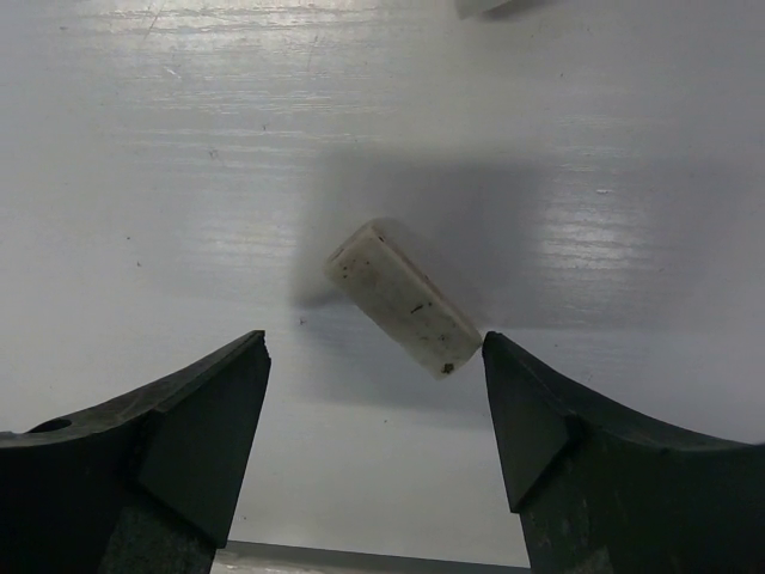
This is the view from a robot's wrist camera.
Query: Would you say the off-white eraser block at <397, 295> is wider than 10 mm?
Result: yes
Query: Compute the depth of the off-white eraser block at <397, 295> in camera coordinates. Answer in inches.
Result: 5.7 in
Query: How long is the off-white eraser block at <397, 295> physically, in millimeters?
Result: 56 mm
